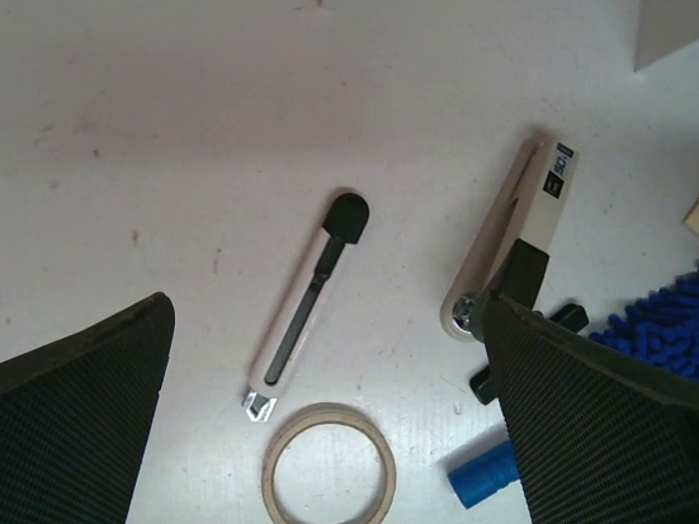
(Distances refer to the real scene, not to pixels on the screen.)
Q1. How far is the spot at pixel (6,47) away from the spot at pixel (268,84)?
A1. ~6.8 inches.

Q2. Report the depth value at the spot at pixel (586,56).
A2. ~14.8 inches.

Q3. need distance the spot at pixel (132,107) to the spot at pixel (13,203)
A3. ~3.9 inches.

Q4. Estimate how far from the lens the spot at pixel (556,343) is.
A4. ~4.2 inches.

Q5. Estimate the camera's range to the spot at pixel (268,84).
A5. ~13.4 inches.

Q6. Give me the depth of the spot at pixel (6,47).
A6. ~12.4 inches.

